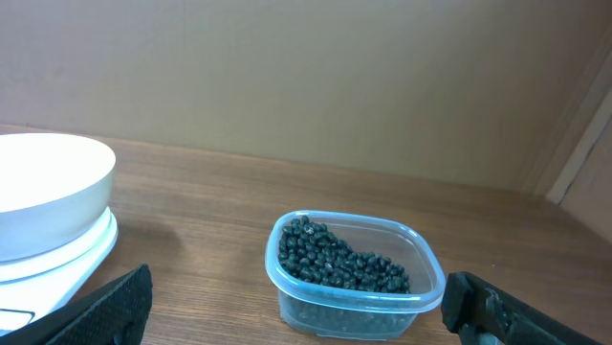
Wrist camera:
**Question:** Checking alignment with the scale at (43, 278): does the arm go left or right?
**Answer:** left

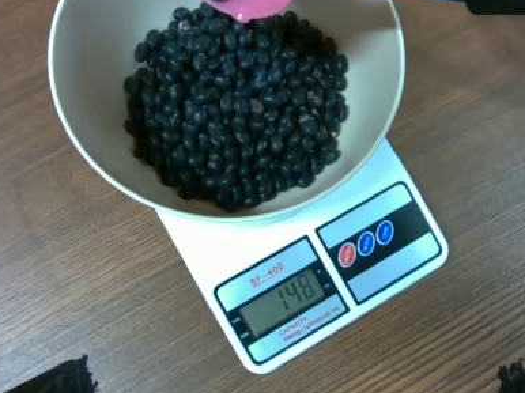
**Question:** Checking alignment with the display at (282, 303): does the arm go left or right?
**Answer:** left

